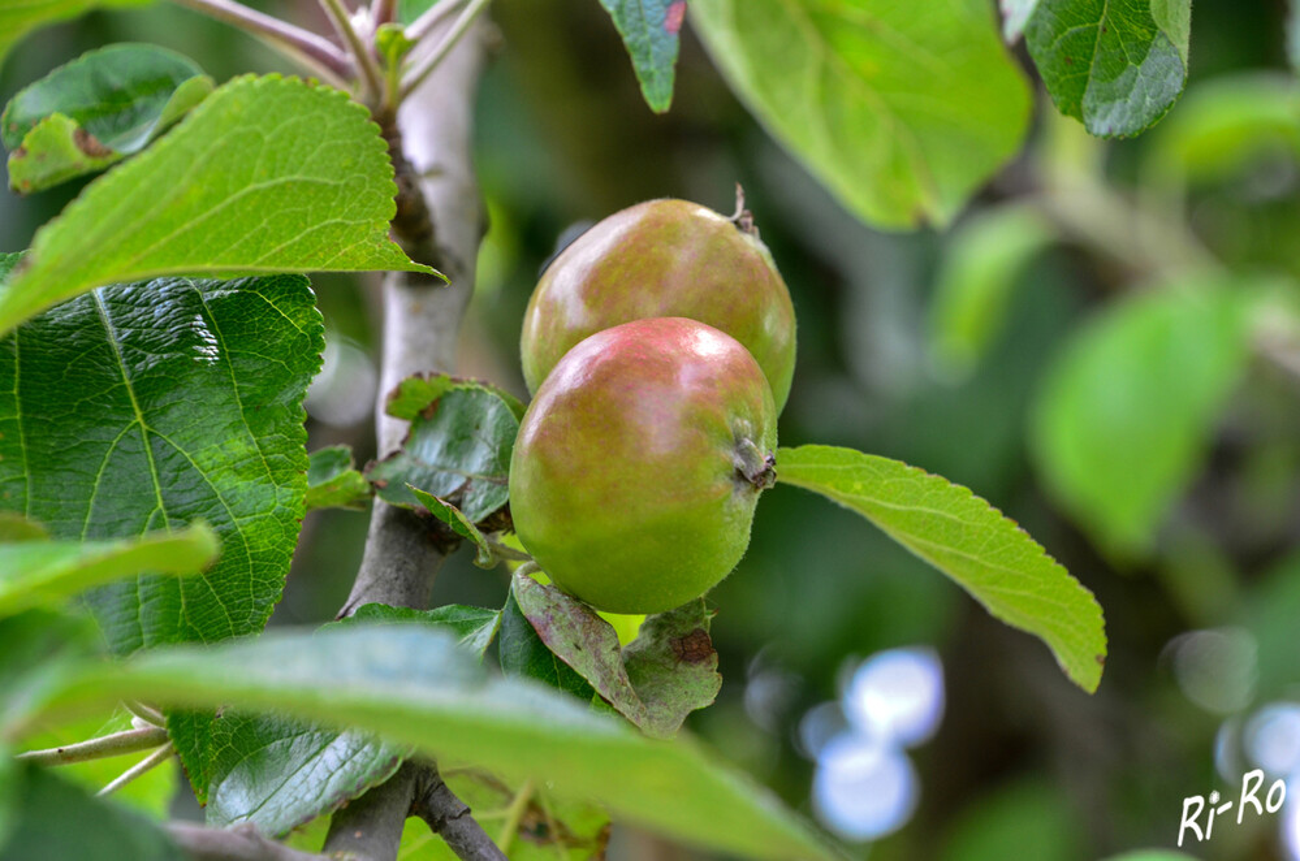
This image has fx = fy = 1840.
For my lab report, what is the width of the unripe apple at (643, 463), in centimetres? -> About 3.9 cm.
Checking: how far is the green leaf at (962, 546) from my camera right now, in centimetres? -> About 27.9 cm.
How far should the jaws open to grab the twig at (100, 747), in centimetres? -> About 0.3 cm.
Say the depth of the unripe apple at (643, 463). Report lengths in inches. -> About 9.3 in.
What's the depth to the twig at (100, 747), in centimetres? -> About 24.4 cm.
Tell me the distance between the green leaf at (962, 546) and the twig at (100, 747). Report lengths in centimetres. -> About 12.8 cm.
